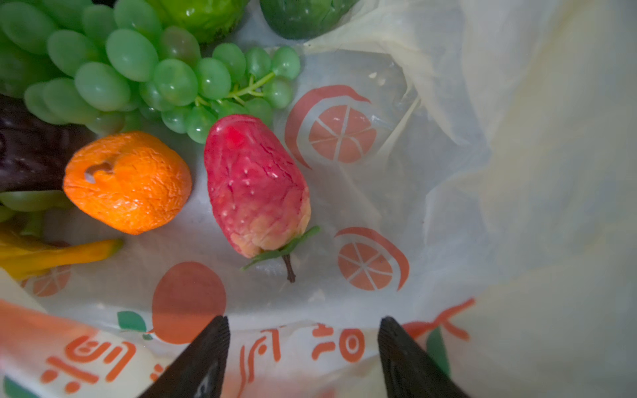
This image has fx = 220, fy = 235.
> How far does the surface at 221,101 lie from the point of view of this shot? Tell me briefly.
5.1 inches or so.
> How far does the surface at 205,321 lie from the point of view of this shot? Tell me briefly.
5.5 inches or so.
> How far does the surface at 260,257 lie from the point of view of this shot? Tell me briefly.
4.3 inches or so.
